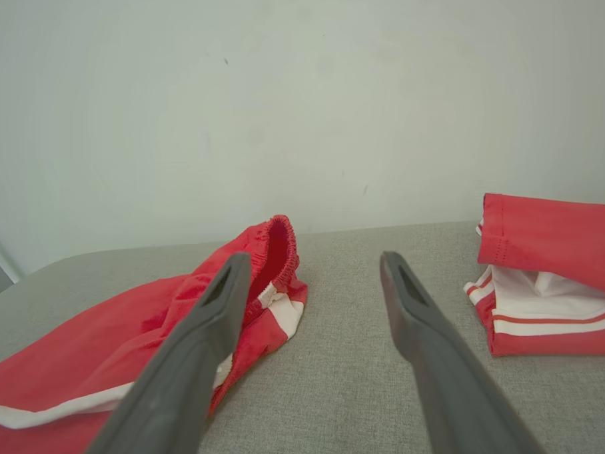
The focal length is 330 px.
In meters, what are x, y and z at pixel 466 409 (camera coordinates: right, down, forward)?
(0.032, 0.035, 0.060)

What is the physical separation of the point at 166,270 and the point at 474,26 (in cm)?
49.3

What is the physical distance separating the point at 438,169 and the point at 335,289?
294 millimetres

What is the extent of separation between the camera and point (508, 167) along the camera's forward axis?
0.453m

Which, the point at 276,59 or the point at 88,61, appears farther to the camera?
the point at 88,61

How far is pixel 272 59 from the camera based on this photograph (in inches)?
18.76

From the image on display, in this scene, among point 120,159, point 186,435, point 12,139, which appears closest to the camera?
point 186,435

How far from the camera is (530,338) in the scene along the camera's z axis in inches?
7.61

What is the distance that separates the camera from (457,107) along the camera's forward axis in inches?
17.18

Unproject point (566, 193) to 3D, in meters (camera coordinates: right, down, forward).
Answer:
(0.386, -0.050, 0.445)

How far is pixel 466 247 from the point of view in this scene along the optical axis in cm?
31.5

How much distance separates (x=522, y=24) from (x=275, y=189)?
42.1cm

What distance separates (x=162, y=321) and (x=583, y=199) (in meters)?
0.563

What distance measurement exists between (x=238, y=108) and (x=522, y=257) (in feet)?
1.500

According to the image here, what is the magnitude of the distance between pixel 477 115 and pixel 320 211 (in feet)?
0.933

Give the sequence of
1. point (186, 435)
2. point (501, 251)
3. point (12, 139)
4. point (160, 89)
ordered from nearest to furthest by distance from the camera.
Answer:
1. point (186, 435)
2. point (501, 251)
3. point (160, 89)
4. point (12, 139)

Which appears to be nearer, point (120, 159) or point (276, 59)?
point (276, 59)

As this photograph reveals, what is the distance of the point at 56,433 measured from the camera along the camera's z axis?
0.215 metres

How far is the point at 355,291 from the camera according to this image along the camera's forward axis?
0.950 ft

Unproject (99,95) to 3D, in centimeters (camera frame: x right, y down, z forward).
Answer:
(-35.9, -23.3, 59.1)

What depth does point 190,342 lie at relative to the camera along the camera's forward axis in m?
0.073

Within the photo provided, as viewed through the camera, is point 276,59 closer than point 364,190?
Yes

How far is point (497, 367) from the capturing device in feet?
0.632
